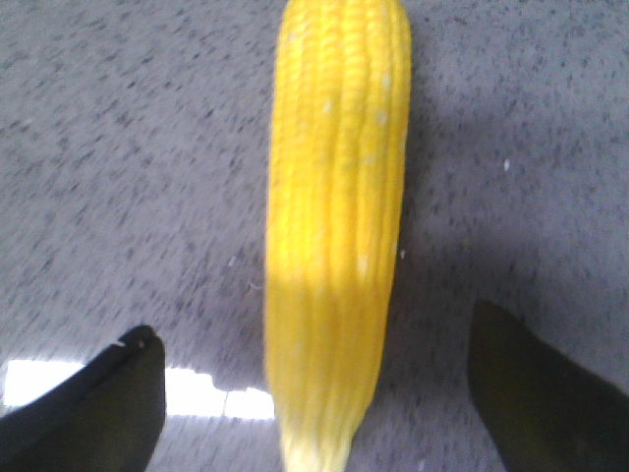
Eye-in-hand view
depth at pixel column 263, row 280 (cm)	20
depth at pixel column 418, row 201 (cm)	21
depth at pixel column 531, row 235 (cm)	21
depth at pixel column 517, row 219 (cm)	21
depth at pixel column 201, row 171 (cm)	21
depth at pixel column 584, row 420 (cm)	7
